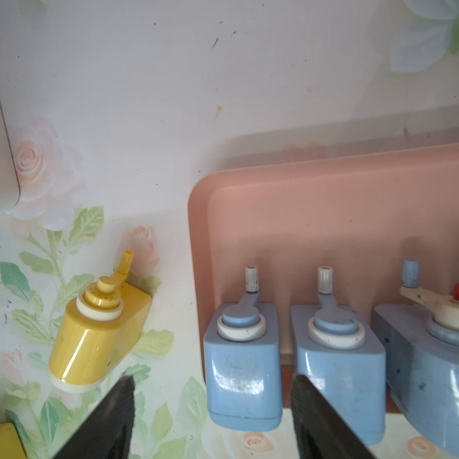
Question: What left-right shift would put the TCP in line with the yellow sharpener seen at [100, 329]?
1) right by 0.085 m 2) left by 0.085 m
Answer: 2

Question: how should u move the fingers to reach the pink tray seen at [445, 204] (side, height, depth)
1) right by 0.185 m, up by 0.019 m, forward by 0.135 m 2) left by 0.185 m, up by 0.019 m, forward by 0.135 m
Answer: 1

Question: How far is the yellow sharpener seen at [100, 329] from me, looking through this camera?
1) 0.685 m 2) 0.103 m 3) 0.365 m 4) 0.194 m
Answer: 4

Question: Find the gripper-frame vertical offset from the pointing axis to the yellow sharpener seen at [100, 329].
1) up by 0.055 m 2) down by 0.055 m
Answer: 2

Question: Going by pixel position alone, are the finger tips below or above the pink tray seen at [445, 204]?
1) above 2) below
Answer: 2

